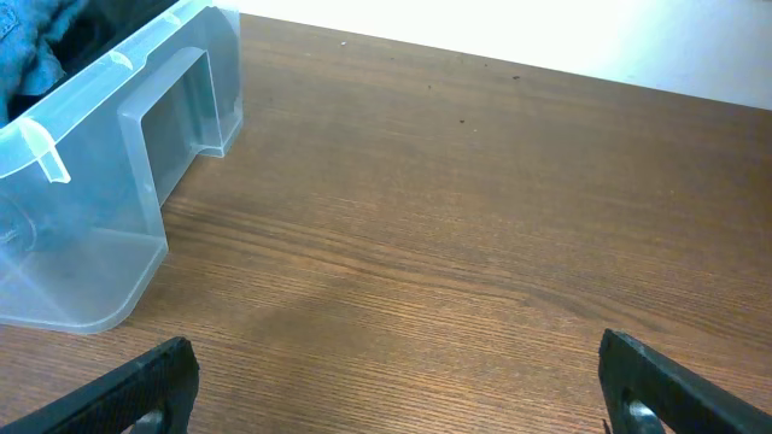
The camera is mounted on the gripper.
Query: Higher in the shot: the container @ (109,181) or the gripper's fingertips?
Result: The container @ (109,181).
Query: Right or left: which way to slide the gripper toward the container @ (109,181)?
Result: Left.
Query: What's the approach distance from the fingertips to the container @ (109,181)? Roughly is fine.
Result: About 12 cm.
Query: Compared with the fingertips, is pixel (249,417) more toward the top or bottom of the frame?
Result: Bottom.
